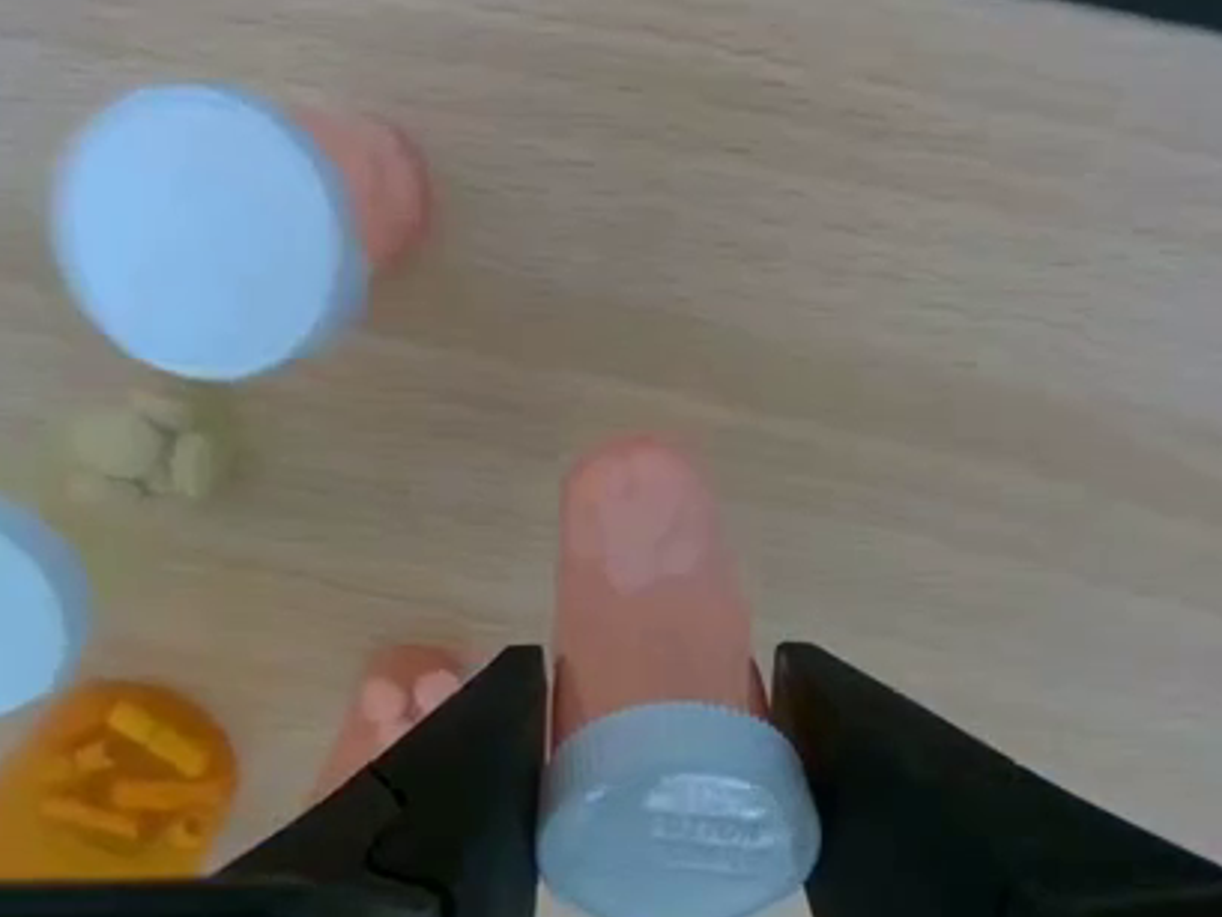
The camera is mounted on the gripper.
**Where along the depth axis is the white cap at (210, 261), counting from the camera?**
It's roughly 3.4 in from the lens.

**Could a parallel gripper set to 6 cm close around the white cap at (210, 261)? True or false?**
True

